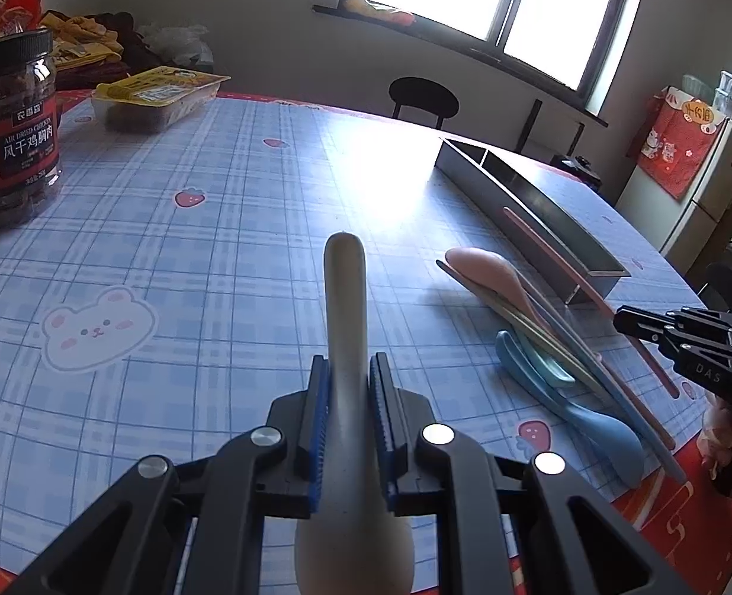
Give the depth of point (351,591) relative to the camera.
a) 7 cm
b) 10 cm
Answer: a
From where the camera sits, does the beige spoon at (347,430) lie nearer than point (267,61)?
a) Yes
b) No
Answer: a
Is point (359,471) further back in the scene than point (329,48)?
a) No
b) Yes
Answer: a
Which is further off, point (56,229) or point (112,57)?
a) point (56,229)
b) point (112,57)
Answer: b
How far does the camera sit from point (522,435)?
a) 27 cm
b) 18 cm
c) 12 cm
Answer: b
